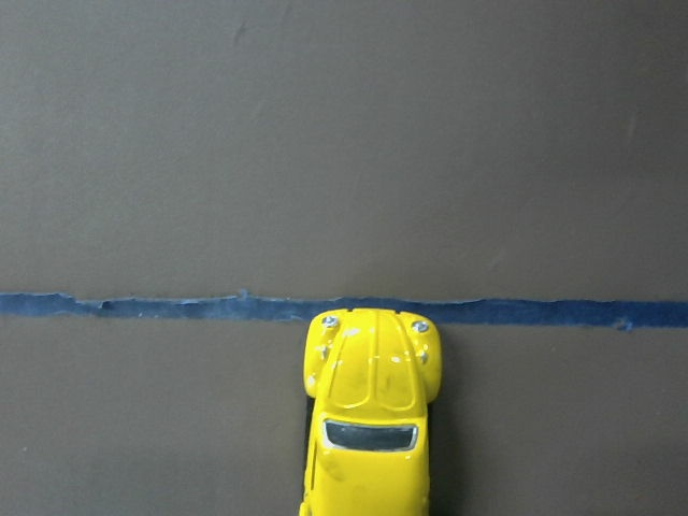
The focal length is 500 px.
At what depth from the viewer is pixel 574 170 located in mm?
193

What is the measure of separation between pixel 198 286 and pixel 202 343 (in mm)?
22

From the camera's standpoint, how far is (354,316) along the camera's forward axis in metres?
0.178

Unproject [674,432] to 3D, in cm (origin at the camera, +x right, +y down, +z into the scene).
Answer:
(12.5, 6.5, 18.8)

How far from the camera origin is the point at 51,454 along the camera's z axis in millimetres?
195

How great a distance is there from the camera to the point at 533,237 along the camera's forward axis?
193 mm

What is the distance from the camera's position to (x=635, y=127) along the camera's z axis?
0.632ft

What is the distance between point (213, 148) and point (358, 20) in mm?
76

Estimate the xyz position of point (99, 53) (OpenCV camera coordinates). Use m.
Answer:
(-0.099, -0.084, 0.201)

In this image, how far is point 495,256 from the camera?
19.3 centimetres

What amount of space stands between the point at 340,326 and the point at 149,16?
5.73 inches

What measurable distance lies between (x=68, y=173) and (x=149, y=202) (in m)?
0.035

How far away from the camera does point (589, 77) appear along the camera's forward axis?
194 millimetres

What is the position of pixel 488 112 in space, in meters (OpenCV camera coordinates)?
(0.056, -0.058, 0.195)

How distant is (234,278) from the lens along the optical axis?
19.6 cm

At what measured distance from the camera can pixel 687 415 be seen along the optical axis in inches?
7.41

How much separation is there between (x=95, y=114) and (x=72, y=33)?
3.5 cm

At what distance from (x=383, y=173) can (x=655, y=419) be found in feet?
0.458
